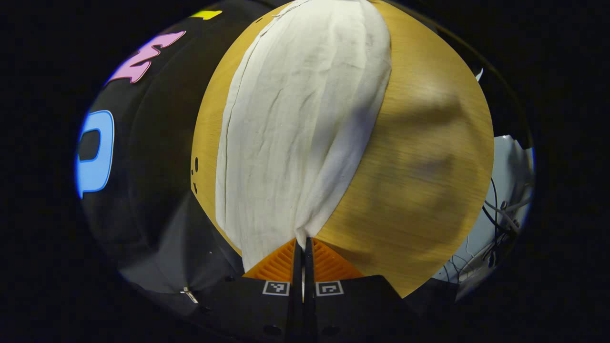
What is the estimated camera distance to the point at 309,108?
0.477ft

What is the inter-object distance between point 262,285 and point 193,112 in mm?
752

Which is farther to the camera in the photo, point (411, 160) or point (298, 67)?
point (298, 67)

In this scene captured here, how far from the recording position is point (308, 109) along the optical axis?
14.6 cm

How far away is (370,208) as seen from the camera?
11.0cm

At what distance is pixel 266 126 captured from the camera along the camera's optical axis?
183 millimetres

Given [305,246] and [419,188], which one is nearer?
[419,188]

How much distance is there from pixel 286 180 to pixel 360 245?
10.5 cm

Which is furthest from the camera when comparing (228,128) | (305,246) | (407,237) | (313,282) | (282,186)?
(228,128)

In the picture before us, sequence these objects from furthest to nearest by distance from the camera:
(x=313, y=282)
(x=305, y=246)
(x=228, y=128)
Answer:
(x=228, y=128) → (x=305, y=246) → (x=313, y=282)

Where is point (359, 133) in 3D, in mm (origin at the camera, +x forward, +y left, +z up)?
(111, -43, 36)

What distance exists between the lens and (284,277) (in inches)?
2.99

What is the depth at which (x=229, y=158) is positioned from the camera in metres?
0.26

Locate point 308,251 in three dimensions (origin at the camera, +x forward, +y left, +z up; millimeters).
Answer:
(113, -3, -74)

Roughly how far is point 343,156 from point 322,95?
0.07 metres

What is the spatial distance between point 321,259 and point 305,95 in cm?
17.9

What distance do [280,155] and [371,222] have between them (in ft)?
0.39

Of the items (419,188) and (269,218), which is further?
(269,218)

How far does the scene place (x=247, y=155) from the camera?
20.2 centimetres

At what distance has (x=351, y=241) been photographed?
12.0cm

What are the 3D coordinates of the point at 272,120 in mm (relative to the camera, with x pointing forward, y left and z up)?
(176, 41, 75)

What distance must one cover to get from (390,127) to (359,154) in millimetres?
35

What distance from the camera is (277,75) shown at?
0.17 metres
